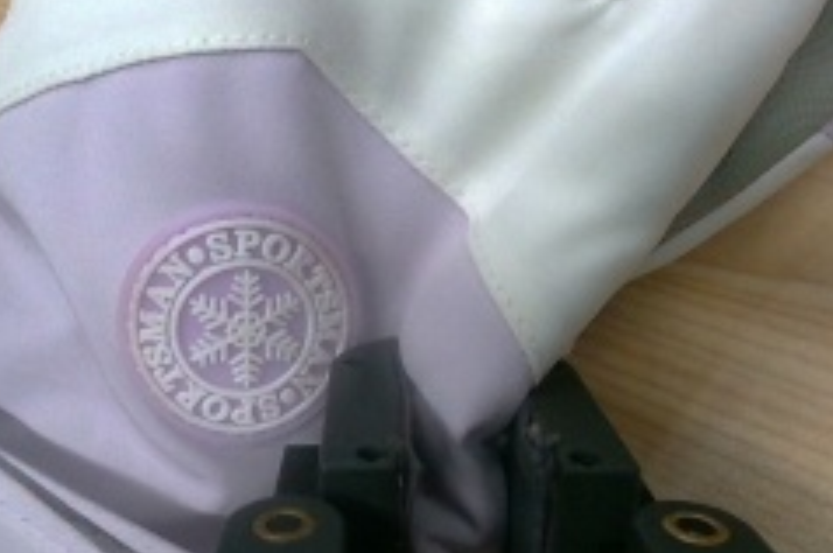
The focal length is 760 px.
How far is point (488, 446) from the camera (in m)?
0.092
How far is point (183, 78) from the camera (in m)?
0.081
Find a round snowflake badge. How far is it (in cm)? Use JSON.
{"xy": [232, 309], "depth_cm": 8.5}
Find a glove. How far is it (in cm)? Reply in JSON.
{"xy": [323, 155], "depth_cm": 8.4}
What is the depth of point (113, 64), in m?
0.083
